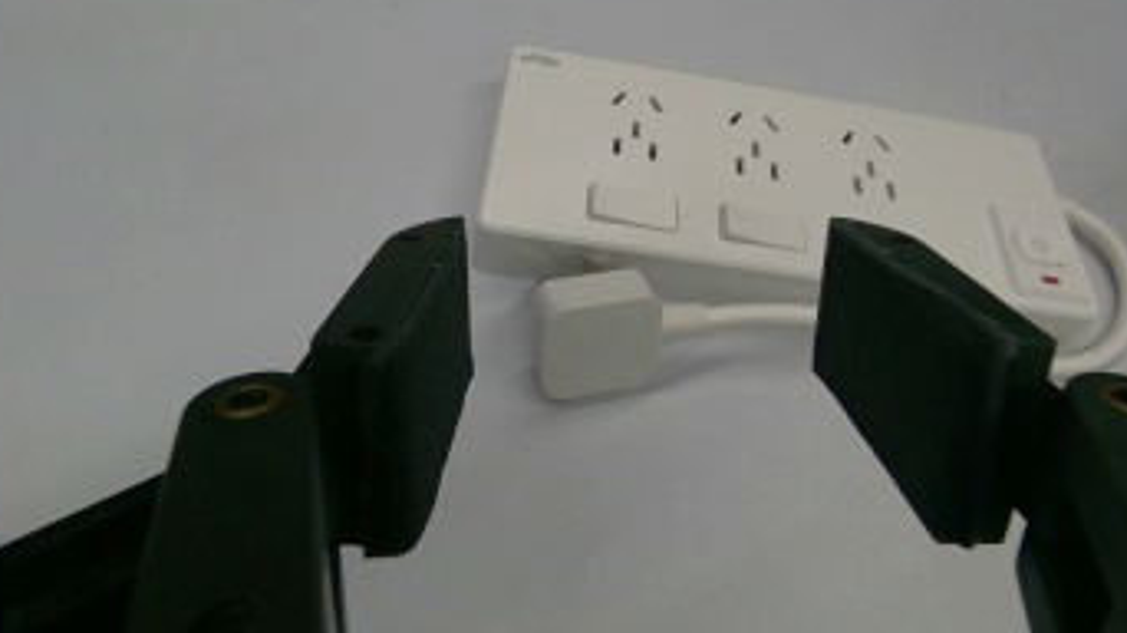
What's the minimum gripper opening that fits around the plug at <598, 314>? 1.4 in.
Tell me the distance from the camera to the plug at <598, 314>. 7.8 in.
